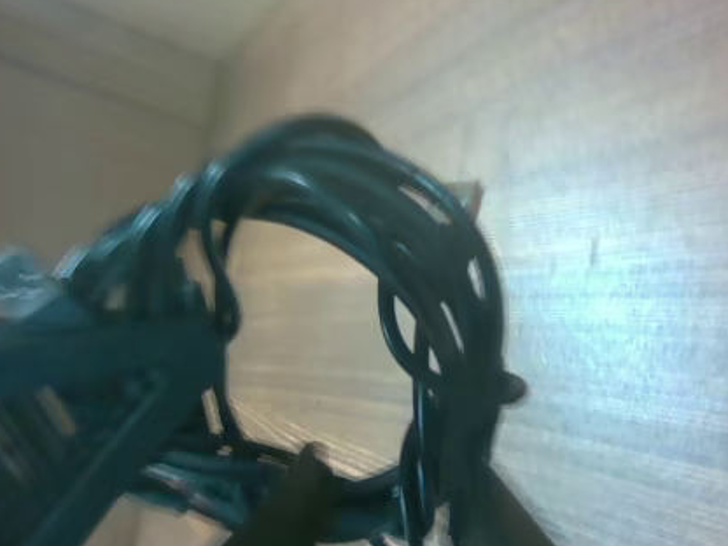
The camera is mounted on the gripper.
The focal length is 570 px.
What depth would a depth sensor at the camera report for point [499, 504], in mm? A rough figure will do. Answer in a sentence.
It's 69mm away.
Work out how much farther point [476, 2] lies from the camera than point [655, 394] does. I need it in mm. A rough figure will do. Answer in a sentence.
Point [476, 2] is 147mm farther back.
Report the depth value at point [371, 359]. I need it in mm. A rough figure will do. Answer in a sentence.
It's 403mm away.
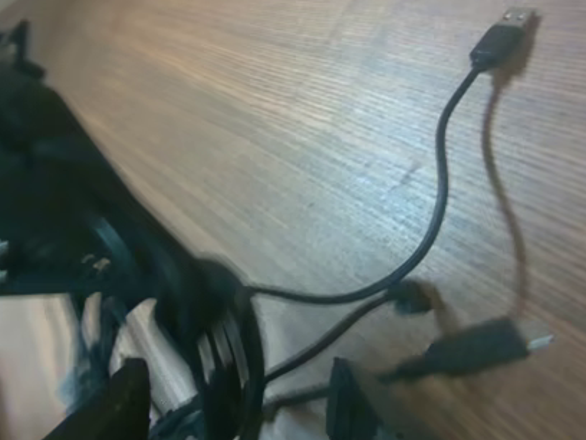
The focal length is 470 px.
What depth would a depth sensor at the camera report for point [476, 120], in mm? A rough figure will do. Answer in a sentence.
It's 212mm away.
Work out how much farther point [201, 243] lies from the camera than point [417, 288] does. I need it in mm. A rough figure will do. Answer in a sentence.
Point [201, 243] is 98mm farther back.
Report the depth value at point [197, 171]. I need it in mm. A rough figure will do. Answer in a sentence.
It's 329mm away.
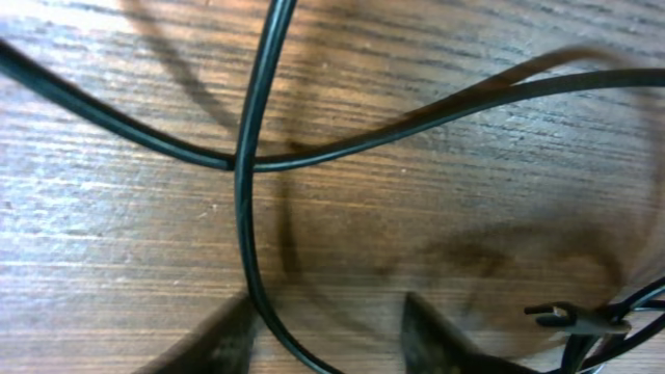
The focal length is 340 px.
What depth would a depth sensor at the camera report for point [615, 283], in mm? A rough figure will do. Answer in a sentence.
It's 118mm away.
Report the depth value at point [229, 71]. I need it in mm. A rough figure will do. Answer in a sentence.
It's 66mm away.
